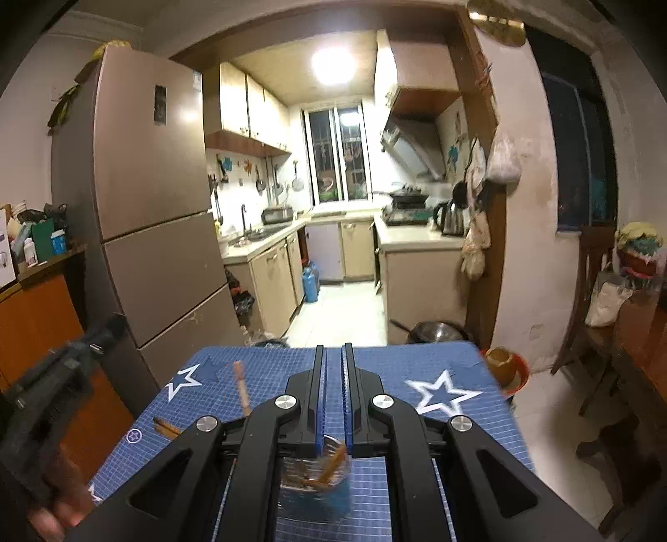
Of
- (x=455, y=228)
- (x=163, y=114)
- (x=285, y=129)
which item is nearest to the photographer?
(x=163, y=114)

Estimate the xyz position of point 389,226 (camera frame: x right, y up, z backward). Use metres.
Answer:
(0.434, 0.438, -1.883)

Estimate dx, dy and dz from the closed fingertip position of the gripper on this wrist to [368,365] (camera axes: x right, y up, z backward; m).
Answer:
(0.081, -0.148, -0.433)

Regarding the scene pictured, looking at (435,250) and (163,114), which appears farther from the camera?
(435,250)

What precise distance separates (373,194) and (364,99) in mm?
1300

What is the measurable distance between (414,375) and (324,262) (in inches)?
99.32

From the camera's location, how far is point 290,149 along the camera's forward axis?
287.9 centimetres

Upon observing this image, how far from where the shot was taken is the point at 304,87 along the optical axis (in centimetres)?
220.3

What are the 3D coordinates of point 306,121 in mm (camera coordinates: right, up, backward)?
(-337, 2118, -2867)

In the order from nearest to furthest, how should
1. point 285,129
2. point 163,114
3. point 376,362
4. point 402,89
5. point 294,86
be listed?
point 376,362 < point 163,114 < point 402,89 < point 294,86 < point 285,129

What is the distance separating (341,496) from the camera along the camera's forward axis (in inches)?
8.53

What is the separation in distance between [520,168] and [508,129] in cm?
18.9

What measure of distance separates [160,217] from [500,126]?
1.420 metres

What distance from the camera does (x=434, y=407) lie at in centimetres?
41.2

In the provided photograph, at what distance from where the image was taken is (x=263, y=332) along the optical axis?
168.2 centimetres

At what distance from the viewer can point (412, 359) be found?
1.837ft

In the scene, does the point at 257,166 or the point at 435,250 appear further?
the point at 257,166

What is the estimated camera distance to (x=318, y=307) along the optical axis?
2.567 metres

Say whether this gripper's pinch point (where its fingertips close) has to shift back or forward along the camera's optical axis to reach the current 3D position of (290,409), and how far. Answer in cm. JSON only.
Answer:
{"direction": "back", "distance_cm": 5.6}

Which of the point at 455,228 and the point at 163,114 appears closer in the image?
the point at 163,114

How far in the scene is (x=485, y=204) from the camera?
1.040 meters

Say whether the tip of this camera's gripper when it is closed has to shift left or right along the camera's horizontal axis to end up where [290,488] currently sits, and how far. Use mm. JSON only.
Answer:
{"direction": "left", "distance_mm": 43}

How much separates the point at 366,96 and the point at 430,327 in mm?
2883

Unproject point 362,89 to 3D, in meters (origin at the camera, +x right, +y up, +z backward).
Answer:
(0.362, 2.307, -2.389)

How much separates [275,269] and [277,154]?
5.759ft

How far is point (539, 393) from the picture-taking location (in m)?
1.057

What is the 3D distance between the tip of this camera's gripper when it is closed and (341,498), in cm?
22.9
